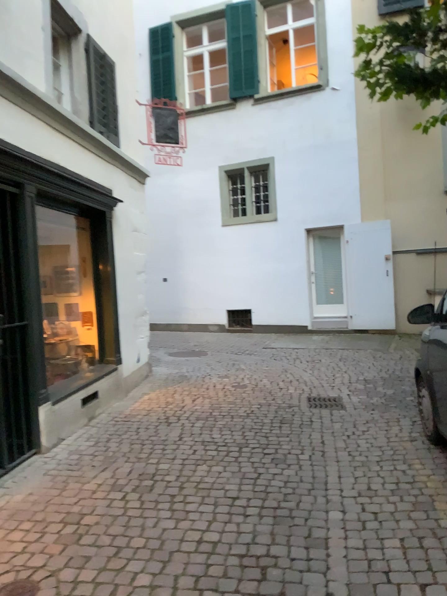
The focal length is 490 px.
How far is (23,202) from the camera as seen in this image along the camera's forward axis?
404 cm

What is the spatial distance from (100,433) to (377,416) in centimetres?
254

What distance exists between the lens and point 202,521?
279cm

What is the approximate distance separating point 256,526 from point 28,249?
277cm

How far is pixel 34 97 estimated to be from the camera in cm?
426

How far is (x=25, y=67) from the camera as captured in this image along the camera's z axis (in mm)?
4152

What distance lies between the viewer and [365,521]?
273 centimetres

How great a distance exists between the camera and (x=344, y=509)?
2.88 m

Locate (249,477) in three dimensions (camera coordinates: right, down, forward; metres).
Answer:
(0.18, 1.28, 3.39)

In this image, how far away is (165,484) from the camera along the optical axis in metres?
3.31

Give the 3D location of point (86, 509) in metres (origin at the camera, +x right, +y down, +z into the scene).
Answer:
(-0.82, 1.32, 2.97)

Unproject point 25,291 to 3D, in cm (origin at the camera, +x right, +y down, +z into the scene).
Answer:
(-162, 0, 406)

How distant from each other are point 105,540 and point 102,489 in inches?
25.5

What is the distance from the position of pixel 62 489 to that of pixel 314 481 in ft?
5.48

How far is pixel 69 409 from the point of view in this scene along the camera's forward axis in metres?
4.50

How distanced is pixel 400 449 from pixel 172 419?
210 cm

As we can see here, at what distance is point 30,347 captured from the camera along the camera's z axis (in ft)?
13.5
